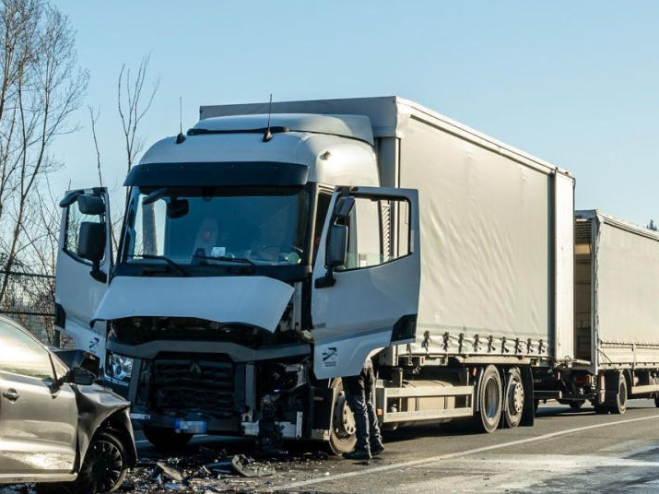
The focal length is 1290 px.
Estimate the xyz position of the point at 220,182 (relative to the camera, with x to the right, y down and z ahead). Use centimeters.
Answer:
(-118, -69, 1400)

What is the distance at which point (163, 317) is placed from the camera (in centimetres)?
1328

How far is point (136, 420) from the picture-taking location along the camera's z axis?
13518 mm

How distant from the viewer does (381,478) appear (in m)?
12.4

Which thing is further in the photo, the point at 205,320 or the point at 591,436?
the point at 591,436

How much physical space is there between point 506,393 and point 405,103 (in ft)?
20.5

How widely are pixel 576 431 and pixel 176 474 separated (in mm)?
9414

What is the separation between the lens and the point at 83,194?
47.7ft

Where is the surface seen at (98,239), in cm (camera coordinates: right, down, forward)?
(-260, -9, 1452)

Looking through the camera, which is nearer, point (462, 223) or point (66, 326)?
point (66, 326)

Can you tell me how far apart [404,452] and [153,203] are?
14.5 ft

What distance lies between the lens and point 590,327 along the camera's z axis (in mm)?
24484

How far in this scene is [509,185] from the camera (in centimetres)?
1990

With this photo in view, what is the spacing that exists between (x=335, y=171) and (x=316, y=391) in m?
2.44

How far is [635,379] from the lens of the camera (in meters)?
29.0

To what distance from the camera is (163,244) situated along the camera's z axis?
549 inches

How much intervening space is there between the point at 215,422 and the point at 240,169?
2738 millimetres

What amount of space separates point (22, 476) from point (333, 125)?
643 cm

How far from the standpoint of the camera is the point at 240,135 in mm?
14686

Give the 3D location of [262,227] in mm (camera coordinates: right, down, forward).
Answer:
(-722, -213, 13876)

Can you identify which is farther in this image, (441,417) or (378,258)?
(441,417)
